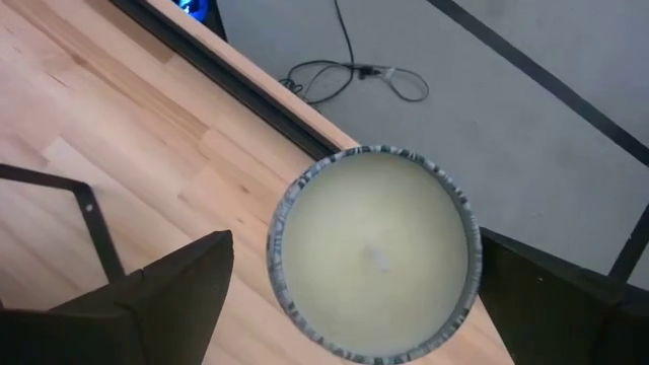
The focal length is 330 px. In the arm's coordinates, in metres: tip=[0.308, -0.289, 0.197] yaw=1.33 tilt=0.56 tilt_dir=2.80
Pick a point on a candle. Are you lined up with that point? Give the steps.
Candle: at (375, 241)
Going straight down, the gripper lands at: (353, 240)
Error right in the picture ≈ 0.003 m
Error up in the picture ≈ 0.000 m
Picture right, in the arm's axes = (cos(yaw), sin(yaw)) = (cos(1.33), sin(1.33)) = (0.238, 0.971)
Picture up, in the arm's axes = (-sin(yaw), cos(yaw)) = (-0.971, 0.238)
Move = error right × picture right + error up × picture up = 0.003 × (0.238, 0.971) + 0.000 × (-0.971, 0.238) = (0.001, 0.003) m
New position = tip + move = (0.308, -0.289) + (0.001, 0.003) = (0.309, -0.286) m
Length of the move = √(0.001² + 0.003²) = 0.003 m
Lined up (within 0.02 m)? 0.003 < 0.02, so yes
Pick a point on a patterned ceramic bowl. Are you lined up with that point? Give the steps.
Patterned ceramic bowl: at (433, 343)
Going straight down, the gripper lands at: (353, 240)
Error right in the picture ≈ 0.018 m
Error up in the picture ≈ -0.027 m
Picture right, in the arm's axes = (cos(yaw), sin(yaw)) = (cos(1.33), sin(1.33)) = (0.238, 0.971)
Picture up, in the arm's axes = (-sin(yaw), cos(yaw)) = (-0.971, 0.238)
Move = error right × picture right + error up × picture up = 0.018 × (0.238, 0.971) + (-0.027) × (-0.971, 0.238) = (0.031, 0.011) m
New position = tip + move = (0.308, -0.289) + (0.031, 0.011) = (0.339, -0.278) m
Length of the move = √(0.031² + 0.011²) = 0.033 m
Lined up (within 0.02 m)? 0.033 ≥ 0.02, so no
